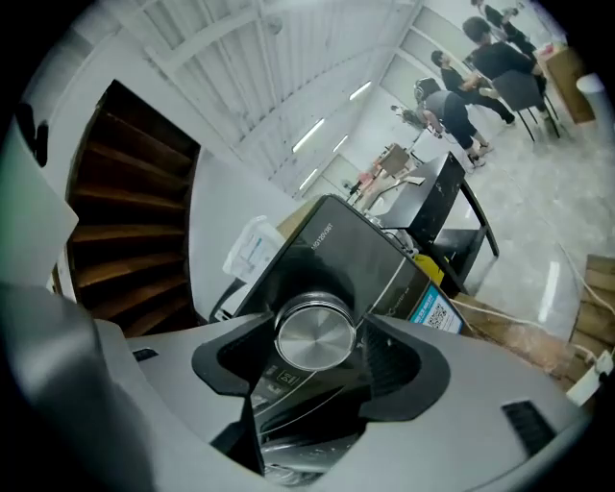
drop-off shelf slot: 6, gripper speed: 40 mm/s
Q: How far does the camera sit from the spot at column 228, row 202? Report lengths in inches. A rough figure will do.
A: 59 in
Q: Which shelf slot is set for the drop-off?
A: The drop-off is set to shelf slot 6.
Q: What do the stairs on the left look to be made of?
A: The stairs look to be made of dark brown wood.
Q: What is the Euclidean distance between the spot at column 355, row 250 and the spot at column 406, row 227? Report lengths in inches. A rough figure will do.
A: 21 in
Q: Is the separation between the shiny metal dial @ column 314, row 336 and the camera under 1.7 in?
A: No
Q: How far is it from the shiny metal dial @ column 314, row 336 over to the spot at column 185, row 196? Report lengths in inches. A rough figure will do.
A: 78 in
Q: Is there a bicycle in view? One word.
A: No
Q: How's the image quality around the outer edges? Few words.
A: Dark corners, fisheye distortion, a bit blurry.
